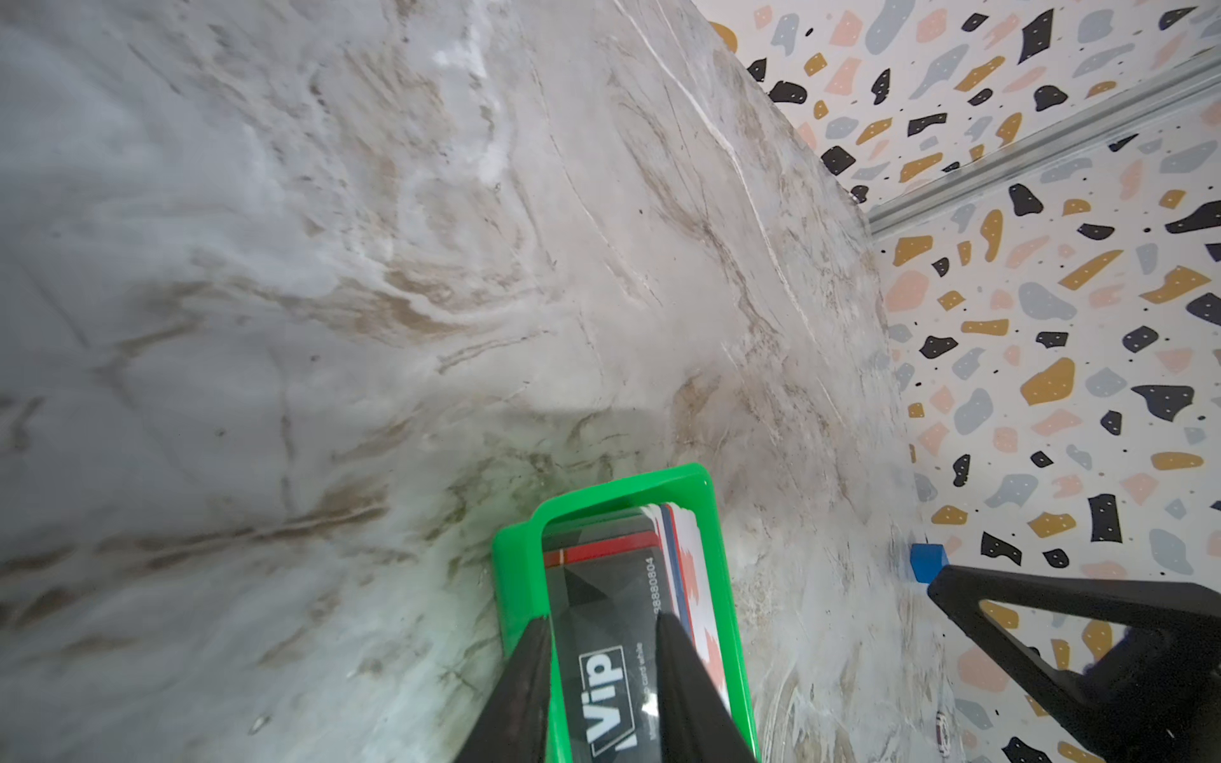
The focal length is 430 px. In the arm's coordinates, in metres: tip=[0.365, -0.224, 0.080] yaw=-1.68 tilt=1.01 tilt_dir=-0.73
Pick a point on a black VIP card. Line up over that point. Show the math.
Black VIP card: pixel (615, 620)
Going straight down, the gripper lands at: (457, 614)
Offset right in the image ≈ 0.040 m
Offset up in the image ≈ -0.003 m
Image right, in the arm's axes = (cos(yaw), sin(yaw)) = (cos(-1.68), sin(-1.68)) = (-0.109, -0.994)
Image up, in the arm's axes = (-sin(yaw), cos(yaw)) = (0.994, -0.109)
Move = offset right × image right + offset up × image up = 0.040 × (-0.109, -0.994) + (-0.003) × (0.994, -0.109) = (-0.007, -0.039) m
Target = tip + move = (0.365, -0.224) + (-0.007, -0.039) = (0.358, -0.263) m
Distance to move = √((-0.007)² + (-0.039)²) = 0.040 m
Lined up already (within 0.02 m)? 0.040 ≥ 0.02, so no
